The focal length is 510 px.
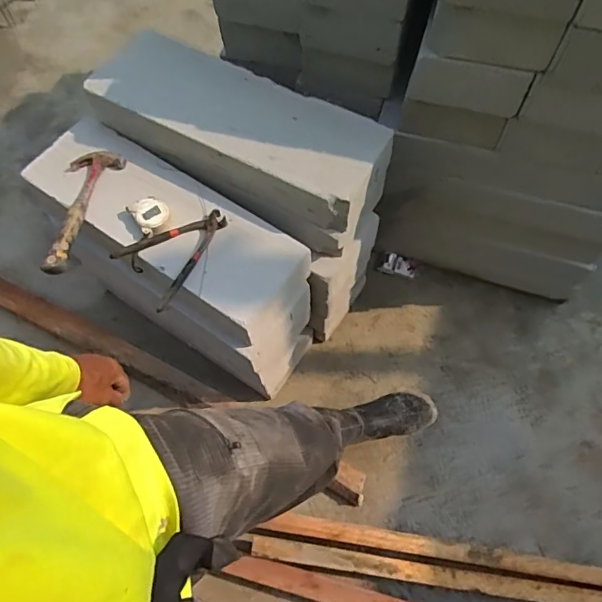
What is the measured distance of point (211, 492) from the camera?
0.555m

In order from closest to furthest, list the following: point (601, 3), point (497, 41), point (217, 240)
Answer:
point (601, 3), point (497, 41), point (217, 240)

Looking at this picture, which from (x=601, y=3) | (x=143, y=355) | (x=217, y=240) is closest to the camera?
(x=601, y=3)

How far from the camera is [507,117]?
972mm

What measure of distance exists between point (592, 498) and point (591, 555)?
127mm

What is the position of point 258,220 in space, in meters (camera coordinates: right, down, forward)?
(-0.086, -0.163, 1.033)

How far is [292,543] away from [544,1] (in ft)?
3.654

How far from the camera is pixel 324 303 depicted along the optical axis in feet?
3.827

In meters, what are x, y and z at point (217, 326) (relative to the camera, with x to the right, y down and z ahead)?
(-0.160, 0.050, 0.982)

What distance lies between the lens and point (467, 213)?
50.47 inches

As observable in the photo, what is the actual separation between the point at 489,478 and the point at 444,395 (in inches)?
9.08

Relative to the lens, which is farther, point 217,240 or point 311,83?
point 311,83

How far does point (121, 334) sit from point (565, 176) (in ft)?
4.102

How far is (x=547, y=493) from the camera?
1.251 m

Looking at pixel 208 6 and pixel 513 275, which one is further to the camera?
pixel 208 6

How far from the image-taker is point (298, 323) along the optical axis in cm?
115.1

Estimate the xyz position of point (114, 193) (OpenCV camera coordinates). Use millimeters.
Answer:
(-387, -222, 1057)

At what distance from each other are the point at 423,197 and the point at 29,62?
6.236ft

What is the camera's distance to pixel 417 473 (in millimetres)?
1280

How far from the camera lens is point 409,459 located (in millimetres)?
1295

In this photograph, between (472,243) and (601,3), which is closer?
(601,3)

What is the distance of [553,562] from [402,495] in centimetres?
34.7

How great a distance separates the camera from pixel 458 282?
5.030ft
